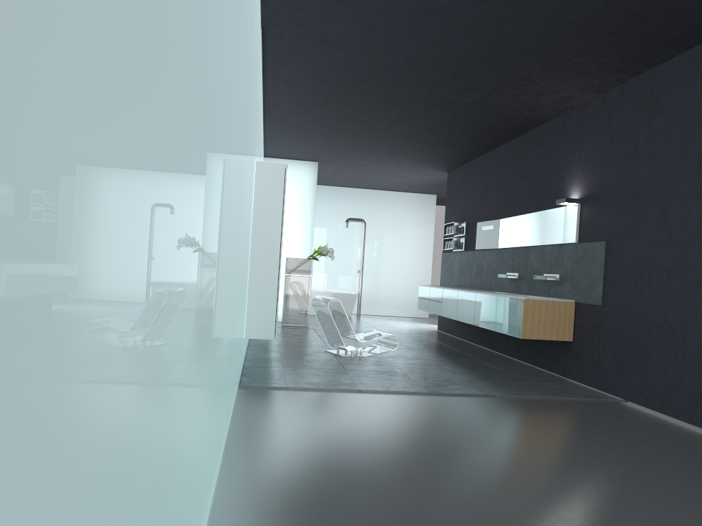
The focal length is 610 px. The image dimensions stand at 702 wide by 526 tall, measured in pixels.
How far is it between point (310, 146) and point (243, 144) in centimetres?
848

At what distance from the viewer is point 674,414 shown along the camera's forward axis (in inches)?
242

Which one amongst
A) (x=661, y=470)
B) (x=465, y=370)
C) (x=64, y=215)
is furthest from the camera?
(x=465, y=370)

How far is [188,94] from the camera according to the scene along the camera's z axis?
1.43 metres

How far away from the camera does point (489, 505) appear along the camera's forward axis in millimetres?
3505

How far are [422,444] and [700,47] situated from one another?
4863mm

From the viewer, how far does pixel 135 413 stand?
1.04m

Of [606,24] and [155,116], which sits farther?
[606,24]

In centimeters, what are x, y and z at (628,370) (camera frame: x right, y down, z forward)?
(317, 108, 695)

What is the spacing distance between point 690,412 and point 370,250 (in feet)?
42.0

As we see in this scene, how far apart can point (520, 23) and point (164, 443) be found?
5.71 metres

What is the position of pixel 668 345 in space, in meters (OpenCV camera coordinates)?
(3.29, 0.72, 6.29)

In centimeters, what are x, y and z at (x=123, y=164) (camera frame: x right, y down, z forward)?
(-32, -16, 85)

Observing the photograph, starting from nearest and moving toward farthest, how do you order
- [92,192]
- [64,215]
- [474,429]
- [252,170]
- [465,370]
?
[64,215] < [92,192] < [474,429] < [252,170] < [465,370]

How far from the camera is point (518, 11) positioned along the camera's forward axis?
222 inches

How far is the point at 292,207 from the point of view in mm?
14073

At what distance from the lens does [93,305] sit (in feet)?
2.43

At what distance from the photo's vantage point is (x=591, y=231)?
793 cm

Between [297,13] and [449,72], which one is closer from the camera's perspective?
[297,13]

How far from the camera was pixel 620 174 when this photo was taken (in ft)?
24.2

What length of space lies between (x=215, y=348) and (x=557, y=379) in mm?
6469

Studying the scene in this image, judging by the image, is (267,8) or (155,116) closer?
(155,116)

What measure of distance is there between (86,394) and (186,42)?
896mm
